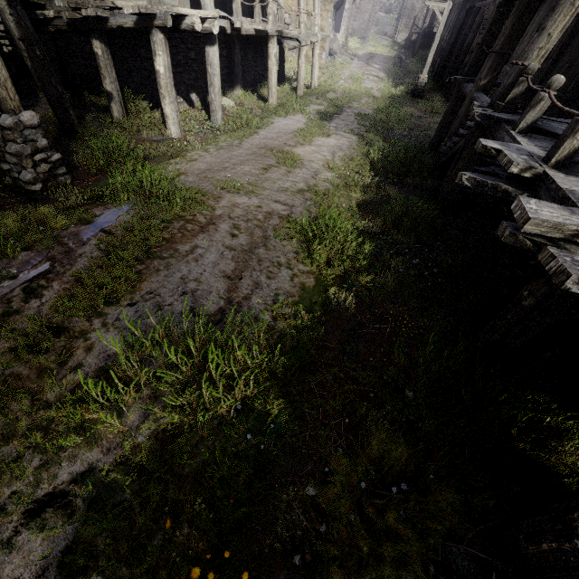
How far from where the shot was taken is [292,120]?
1121 centimetres

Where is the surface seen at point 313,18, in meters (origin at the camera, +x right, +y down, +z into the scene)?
(1.29, -14.62, 15.62)

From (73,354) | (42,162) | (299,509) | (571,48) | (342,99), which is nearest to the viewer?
(299,509)

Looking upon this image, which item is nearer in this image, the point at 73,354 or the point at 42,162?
the point at 73,354

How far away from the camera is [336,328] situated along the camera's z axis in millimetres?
3879

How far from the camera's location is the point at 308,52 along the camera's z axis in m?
25.0

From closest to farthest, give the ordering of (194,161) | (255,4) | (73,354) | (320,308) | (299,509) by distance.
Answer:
(299,509), (73,354), (320,308), (194,161), (255,4)

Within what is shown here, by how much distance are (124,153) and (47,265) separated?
13.2 feet

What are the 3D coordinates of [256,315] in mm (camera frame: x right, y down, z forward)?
(-417, 325, 3652)

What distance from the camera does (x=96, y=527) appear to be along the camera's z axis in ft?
6.43

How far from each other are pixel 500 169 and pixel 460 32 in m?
27.3

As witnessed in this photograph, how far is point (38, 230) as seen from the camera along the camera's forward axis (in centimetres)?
444

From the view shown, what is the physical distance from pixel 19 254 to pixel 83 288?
3.94 feet

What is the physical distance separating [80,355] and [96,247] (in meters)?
1.90

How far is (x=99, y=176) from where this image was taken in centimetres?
625

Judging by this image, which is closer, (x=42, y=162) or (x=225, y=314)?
(x=225, y=314)

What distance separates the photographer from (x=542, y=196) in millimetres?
3439

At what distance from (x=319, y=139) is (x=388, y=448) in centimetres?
968

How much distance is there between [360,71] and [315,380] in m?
29.3

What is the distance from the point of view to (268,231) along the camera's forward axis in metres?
5.13

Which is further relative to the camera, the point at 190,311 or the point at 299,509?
the point at 190,311

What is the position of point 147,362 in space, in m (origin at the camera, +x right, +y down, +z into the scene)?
(-1.46, 0.75, 2.97)

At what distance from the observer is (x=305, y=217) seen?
522 centimetres
